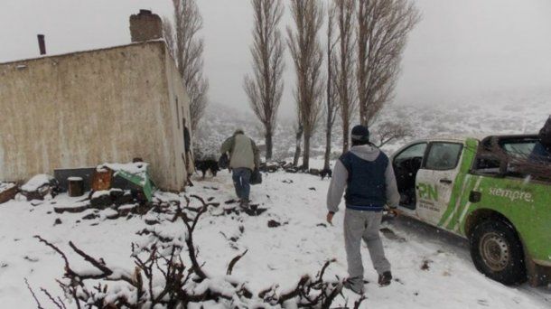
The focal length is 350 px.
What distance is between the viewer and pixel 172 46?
1934 cm

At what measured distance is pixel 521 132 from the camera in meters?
4.89

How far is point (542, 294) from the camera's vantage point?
3.86m

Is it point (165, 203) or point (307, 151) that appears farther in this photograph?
point (307, 151)

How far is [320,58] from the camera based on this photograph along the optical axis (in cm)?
1873

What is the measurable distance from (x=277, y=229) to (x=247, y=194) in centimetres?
128

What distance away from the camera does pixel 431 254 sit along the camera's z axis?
5023 millimetres

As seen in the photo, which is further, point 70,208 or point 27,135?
point 27,135

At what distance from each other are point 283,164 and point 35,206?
39.6 ft

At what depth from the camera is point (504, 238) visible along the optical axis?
3939mm

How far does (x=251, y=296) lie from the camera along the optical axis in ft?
4.45

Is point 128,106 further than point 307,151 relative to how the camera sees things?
No

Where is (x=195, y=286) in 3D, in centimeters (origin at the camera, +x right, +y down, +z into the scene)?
(-29, 48, 128)

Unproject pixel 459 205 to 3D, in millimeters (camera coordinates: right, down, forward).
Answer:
(2402, 667, 4617)

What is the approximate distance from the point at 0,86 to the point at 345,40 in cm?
1351

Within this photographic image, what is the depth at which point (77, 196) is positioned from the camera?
6.97 m

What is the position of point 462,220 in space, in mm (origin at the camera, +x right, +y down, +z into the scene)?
(2417, 860, 4578)

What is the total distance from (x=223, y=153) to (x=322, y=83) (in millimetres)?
13375

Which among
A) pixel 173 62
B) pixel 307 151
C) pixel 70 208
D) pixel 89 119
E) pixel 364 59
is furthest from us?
pixel 307 151

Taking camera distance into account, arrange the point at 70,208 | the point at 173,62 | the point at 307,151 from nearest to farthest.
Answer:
1. the point at 70,208
2. the point at 173,62
3. the point at 307,151

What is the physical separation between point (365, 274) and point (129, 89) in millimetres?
5878

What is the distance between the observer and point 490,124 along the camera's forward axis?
161ft

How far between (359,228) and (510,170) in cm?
193
